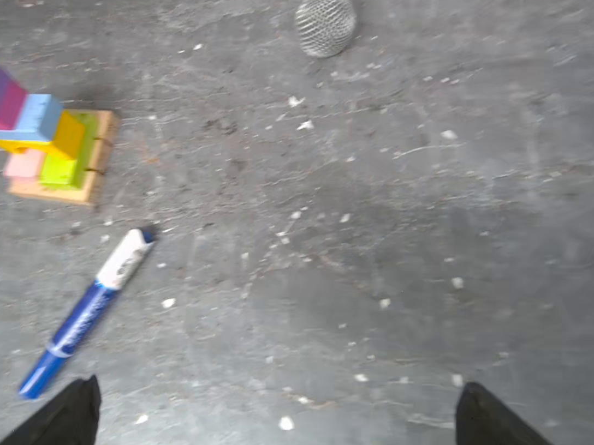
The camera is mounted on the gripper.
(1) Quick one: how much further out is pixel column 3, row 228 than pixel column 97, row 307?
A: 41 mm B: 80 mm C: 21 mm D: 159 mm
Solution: A
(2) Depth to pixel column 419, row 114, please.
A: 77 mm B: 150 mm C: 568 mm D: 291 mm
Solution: D
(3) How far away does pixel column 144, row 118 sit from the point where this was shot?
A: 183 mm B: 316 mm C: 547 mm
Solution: B
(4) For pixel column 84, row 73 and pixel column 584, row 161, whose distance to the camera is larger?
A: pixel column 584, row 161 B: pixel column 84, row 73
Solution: B
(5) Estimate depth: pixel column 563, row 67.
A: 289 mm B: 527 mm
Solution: A
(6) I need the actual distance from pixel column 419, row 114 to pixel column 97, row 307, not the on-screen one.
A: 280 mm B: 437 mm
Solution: A
